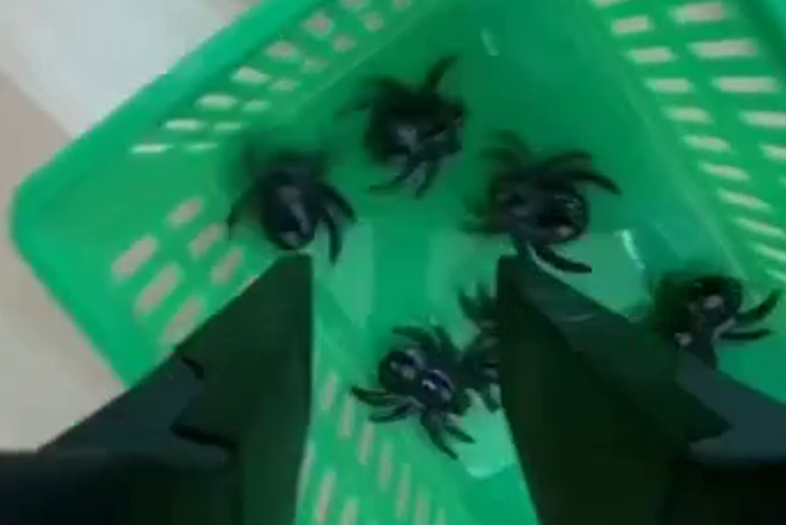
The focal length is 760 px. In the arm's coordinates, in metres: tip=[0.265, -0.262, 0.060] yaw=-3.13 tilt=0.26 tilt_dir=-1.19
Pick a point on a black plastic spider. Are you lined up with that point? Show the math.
Black plastic spider: pixel (414, 126)
Going straight down, the gripper lands at: (415, 225)
Offset right in the picture: about -0.001 m
Offset up in the picture: about 0.022 m
Picture right, in the arm's axes = (cos(yaw), sin(yaw)) = (cos(-3.13), sin(-3.13)) = (-1.000, -0.012)
Picture up, in the arm's axes = (-sin(yaw), cos(yaw)) = (0.012, -1.000)
Move = offset right * picture right + offset up * picture up = -0.001 * (-1.000, -0.012) + 0.022 * (0.012, -1.000) = (0.001, -0.022) m
New position = tip + move = (0.265, -0.262) + (0.001, -0.022) = (0.266, -0.284) m
Length of the move = sqrt(0.001^2 + (-0.022)^2) = 0.022 m
Lined up (within 0.02 m)? 0.022 >= 0.02, so no
